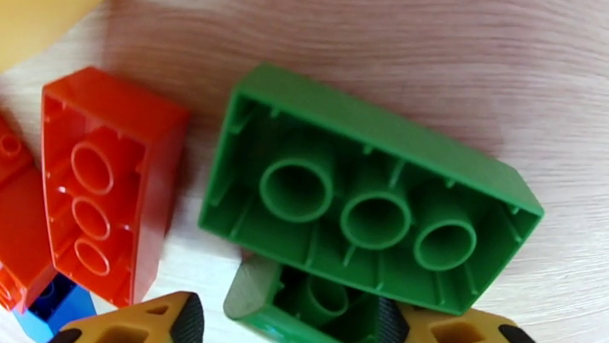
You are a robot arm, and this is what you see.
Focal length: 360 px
If a tape measure were stretched from the small green lego at column 307, row 315 to the red lego at column 107, row 183, which way would it unroll in the image, right or left?
left
If motion from the small green lego at column 307, row 315's position to the red lego at column 107, row 183's position continued one more equal step, would it end up to the right or left of the red lego at column 107, row 183?
left
